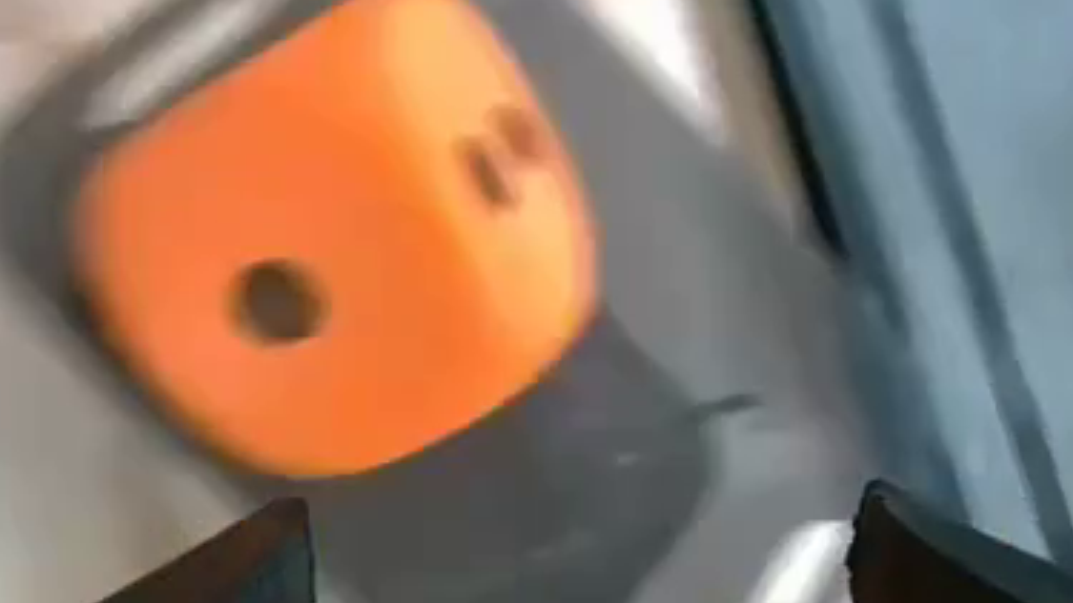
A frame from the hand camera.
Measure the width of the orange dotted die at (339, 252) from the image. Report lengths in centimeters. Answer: 10.4 centimeters
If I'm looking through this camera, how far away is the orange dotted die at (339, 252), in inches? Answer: 6.6 inches
